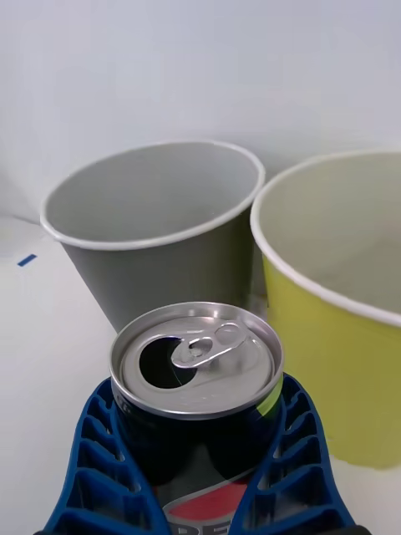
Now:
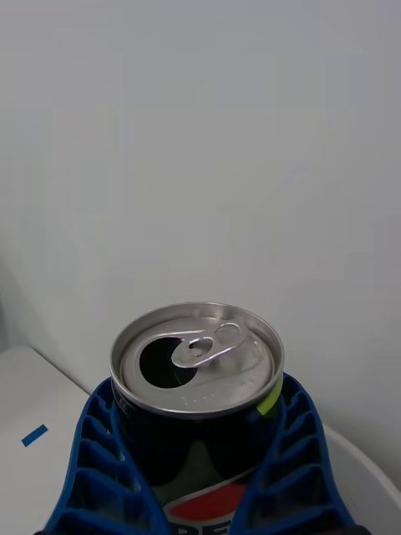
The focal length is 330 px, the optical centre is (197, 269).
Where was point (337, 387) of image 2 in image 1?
[222, 118]
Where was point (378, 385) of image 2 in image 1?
[241, 104]
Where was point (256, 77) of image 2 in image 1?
out of view
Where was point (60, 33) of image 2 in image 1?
out of view
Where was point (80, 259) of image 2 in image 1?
[38, 87]
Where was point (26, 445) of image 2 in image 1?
[20, 265]
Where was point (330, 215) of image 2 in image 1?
out of view
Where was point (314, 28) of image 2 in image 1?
out of view
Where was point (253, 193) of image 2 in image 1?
out of view
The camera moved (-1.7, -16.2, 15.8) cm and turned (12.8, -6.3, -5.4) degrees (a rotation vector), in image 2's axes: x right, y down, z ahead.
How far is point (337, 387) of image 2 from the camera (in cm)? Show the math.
In image 1: (222, 118)
Lens distortion: small
Corrected for the turn = (222, 118) rotated by (-12.8, 6.3, 5.4) degrees = (266, 203)
Parallax in y = 203 - 387 = -184 px
Pixels from centre = 203 - 269 = -66 px
Depth = (focal length × move down - pixels from centre × move ahead) / parallax = (330 × (-16.2) - (-66) × 15.8) / (-184) = (-5346 - (-1042.8)) / (-184) = -4303.2 / (-184) = 23.4 cm
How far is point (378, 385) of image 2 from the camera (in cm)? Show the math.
In image 1: (241, 104)
Lens distortion: small
Corrected for the turn = (241, 104) rotated by (-12.8, 6.3, 5.4) degrees = (285, 192)
Parallax in y = 192 - 385 = -193 px
Pixels from centre = 192 - 269 = -77 px
Depth = (focal length × move down - pixels from centre × move ahead) / parallax = (330 × (-16.2) - (-77) × 15.8) / (-193) = (-5346 - (-1216.6)) / (-193) = -4129.4 / (-193) = 21.4 cm
